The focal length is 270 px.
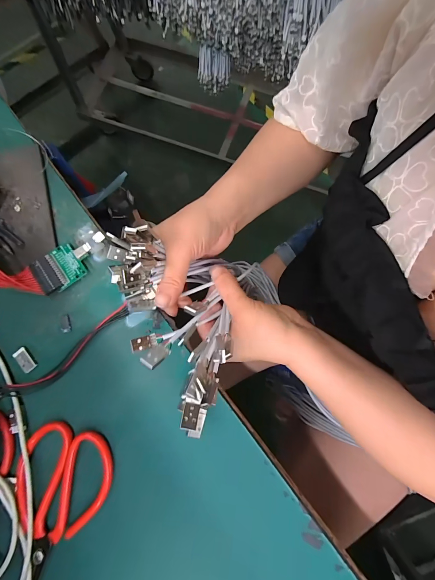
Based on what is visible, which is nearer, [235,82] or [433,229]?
[433,229]

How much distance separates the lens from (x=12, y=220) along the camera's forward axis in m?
0.269

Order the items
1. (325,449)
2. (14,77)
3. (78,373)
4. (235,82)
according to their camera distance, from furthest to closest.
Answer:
(14,77), (235,82), (325,449), (78,373)

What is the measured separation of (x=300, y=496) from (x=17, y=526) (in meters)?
0.226

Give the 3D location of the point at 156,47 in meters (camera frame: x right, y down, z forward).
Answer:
(-0.252, -1.018, 1.092)

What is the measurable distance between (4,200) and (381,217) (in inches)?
13.47

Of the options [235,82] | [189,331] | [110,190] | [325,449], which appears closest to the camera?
[189,331]

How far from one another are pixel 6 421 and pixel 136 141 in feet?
3.770

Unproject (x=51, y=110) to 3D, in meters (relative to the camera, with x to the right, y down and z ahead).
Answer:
(-0.747, -0.816, 1.212)

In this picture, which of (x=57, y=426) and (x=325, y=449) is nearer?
(x=57, y=426)

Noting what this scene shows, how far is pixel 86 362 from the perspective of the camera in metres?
0.253

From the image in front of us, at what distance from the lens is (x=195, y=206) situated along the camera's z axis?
247 mm

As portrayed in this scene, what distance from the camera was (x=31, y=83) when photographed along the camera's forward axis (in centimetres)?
128.9

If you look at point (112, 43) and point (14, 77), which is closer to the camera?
point (112, 43)

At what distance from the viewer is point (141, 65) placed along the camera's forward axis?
1.155 m

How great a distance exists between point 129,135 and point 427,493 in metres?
1.304

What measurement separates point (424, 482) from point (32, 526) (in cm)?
32.9

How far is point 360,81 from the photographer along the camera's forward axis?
0.201 meters

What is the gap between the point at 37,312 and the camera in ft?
0.854

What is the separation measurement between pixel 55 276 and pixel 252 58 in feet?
1.959

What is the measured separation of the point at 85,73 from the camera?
1.075 meters

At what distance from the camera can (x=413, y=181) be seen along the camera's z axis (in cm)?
17.2

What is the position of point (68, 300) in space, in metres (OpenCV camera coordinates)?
(-0.139, 0.008, 0.260)
